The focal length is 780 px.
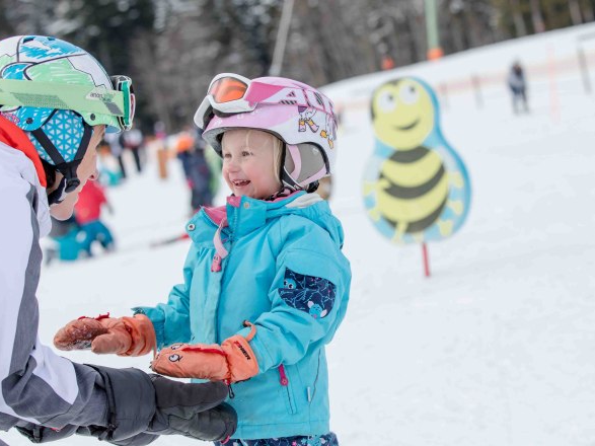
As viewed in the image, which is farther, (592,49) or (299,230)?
(592,49)

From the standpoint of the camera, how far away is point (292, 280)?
2213mm

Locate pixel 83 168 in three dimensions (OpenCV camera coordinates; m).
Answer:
(-0.58, -0.15, 2.07)

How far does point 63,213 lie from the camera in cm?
213

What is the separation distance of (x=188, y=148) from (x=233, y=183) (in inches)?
511

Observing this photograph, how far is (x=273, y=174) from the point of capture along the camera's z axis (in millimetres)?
2538

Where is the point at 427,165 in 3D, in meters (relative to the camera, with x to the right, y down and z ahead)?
(1.10, -0.49, 6.65)

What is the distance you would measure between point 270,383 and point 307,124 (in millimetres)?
839

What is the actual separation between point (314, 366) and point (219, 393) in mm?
330

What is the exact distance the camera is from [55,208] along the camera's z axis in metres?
2.13

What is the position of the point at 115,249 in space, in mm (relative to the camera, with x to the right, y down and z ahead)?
(-2890, 426, 12201)

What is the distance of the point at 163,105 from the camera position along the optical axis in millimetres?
55813

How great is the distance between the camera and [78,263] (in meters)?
11.7

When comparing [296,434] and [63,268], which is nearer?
[296,434]

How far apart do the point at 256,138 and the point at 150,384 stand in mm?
866

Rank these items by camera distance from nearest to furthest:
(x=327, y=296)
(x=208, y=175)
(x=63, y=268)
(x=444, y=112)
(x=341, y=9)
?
(x=327, y=296) → (x=63, y=268) → (x=208, y=175) → (x=444, y=112) → (x=341, y=9)

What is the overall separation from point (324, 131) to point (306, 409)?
0.91m

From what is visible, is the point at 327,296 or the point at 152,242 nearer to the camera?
the point at 327,296

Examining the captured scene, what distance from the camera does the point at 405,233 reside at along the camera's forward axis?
680 centimetres

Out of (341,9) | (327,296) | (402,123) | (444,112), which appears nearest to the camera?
(327,296)

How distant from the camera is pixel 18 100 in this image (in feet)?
6.24

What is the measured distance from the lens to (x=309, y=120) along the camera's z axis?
2.55 m

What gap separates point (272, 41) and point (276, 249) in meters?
59.9
